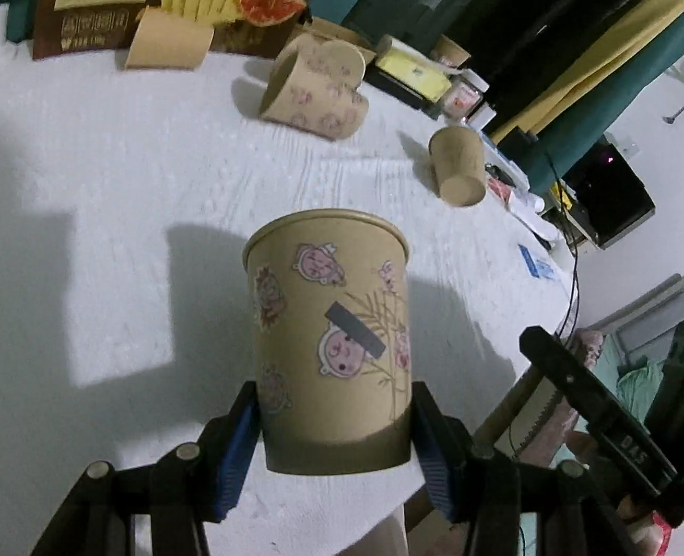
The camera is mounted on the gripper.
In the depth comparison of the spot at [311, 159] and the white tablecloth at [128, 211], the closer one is the white tablecloth at [128, 211].
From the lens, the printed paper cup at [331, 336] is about 9.6 cm away.
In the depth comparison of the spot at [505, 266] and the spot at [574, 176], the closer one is the spot at [505, 266].
